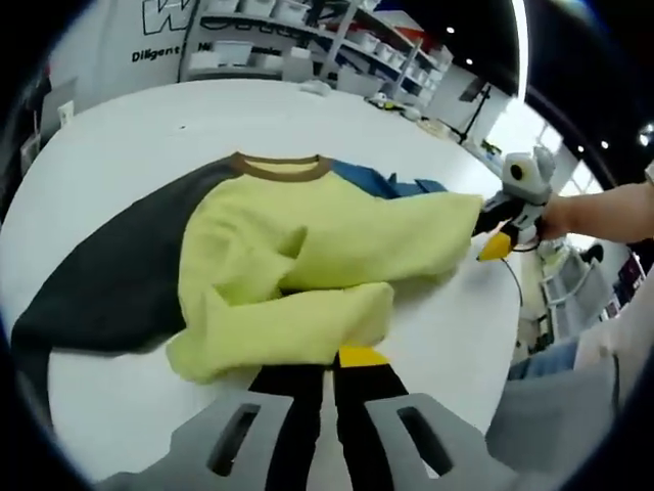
the surface at (147, 241) z distance from camera: 0.13m
the yellow sleeve seen at (429, 230) z distance from camera: 0.18m
the surface at (503, 176) z distance from camera: 0.23m
the surface at (446, 206) z distance from camera: 0.20m
the surface at (309, 183) z distance from camera: 0.26m
the surface at (203, 214) z distance from camera: 0.17m
